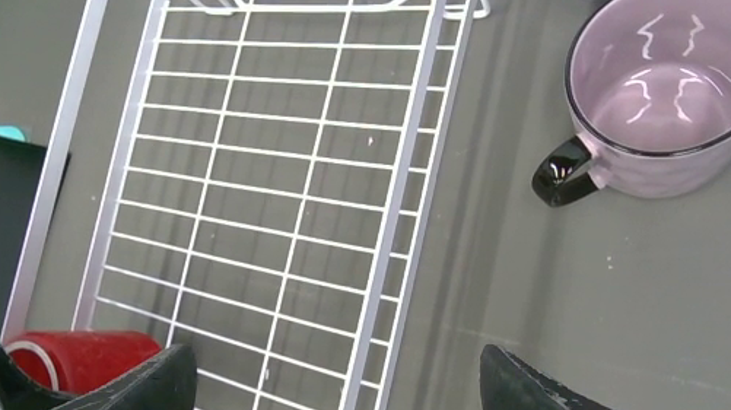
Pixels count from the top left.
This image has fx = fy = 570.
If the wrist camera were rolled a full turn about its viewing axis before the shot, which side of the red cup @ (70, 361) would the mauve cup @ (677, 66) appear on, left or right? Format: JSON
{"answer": "right"}
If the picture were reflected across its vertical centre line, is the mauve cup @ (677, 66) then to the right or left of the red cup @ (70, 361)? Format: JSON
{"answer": "left"}
